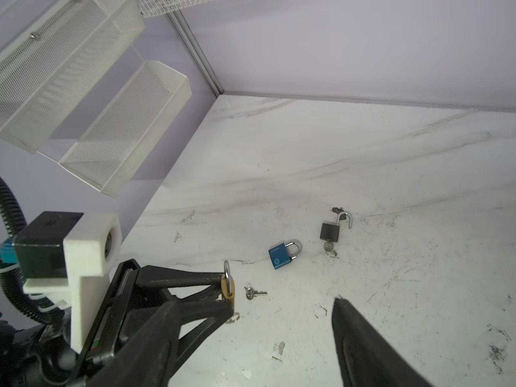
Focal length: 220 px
The blue padlock, left or right of the fingertips, and how much?
(a) 6 centimetres to the left (b) 6 centimetres to the right
Answer:
b
Distance the end effector must still advance to draw even with the blue padlock?
(a) 25 centimetres (b) 15 centimetres
Answer:
a
